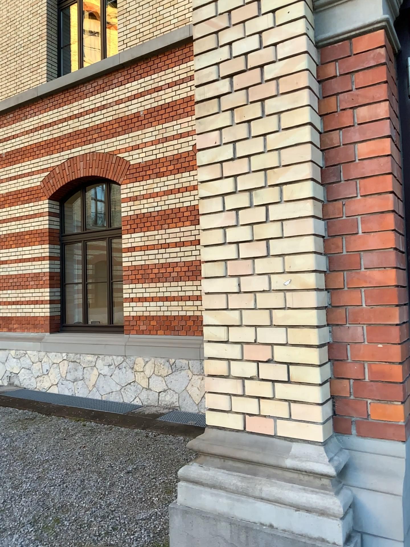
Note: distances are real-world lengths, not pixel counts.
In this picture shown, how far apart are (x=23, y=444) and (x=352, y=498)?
13.6 feet

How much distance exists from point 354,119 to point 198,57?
75 cm

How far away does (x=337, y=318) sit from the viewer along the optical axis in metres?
1.77

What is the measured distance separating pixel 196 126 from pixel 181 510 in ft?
5.34

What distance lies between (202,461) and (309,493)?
468 millimetres

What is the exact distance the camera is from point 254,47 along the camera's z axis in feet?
6.07

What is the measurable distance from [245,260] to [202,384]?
571 millimetres

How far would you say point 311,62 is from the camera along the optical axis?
1838mm

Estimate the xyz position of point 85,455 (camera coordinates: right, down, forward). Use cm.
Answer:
(-118, 187, 452)

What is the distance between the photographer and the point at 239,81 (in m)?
1.88

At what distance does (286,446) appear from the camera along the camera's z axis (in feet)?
5.61

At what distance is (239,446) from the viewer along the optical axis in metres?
1.79

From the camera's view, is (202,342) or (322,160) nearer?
(322,160)

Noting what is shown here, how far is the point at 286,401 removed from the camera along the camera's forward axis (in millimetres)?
1732

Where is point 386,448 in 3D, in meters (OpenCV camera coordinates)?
(0.66, 0.65, 1.63)

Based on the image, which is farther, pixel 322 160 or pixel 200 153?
pixel 200 153

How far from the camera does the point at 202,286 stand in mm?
1972

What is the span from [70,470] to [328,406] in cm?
325

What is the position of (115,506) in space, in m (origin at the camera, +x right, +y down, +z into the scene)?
(-0.69, 1.84, 3.50)

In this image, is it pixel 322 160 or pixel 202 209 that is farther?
pixel 202 209

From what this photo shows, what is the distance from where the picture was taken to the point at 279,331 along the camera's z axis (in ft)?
5.76
